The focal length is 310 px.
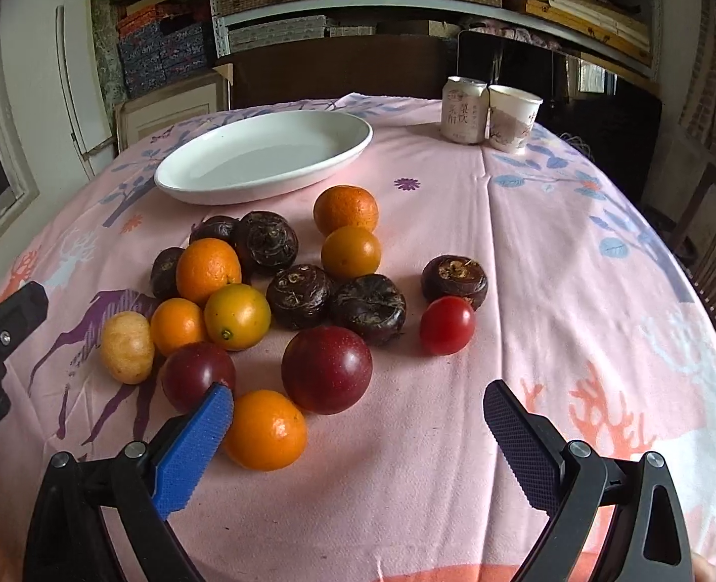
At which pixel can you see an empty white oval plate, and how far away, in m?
(267, 157), 0.355 m

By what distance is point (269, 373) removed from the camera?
0.157 meters

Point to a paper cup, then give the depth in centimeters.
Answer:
(513, 117), 31.4 centimeters

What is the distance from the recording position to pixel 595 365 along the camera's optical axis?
5.71 inches

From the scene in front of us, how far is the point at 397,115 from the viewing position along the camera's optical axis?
459 mm

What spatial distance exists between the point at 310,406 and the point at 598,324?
189 millimetres

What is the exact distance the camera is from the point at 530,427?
7.3 cm

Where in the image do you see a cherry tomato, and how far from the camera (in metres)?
[446, 325], 0.150 metres

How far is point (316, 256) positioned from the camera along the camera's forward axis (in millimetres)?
220

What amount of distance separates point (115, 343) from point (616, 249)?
37.7 centimetres

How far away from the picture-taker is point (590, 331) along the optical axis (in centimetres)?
16.1

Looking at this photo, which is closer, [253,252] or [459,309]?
[459,309]

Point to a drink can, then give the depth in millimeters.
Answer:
(465,110), 338 millimeters

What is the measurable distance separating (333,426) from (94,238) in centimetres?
35.3

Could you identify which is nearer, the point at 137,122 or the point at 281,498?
the point at 281,498

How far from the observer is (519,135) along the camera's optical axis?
0.331m

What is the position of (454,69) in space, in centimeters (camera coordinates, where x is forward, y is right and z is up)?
(86.4, 34.2, 79.1)

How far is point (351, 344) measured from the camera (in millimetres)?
128

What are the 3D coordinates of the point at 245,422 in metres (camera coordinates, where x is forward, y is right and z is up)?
(0.110, -0.045, -0.052)

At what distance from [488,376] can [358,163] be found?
0.266m

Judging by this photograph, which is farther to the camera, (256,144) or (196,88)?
(196,88)
